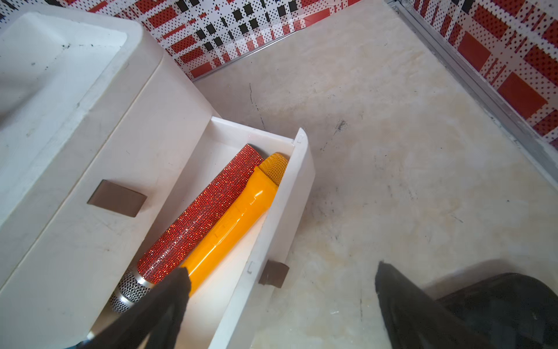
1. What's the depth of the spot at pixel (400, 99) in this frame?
350 mm
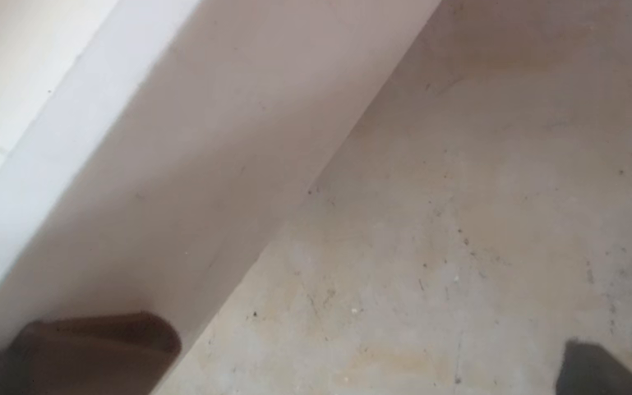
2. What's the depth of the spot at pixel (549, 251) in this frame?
268 mm
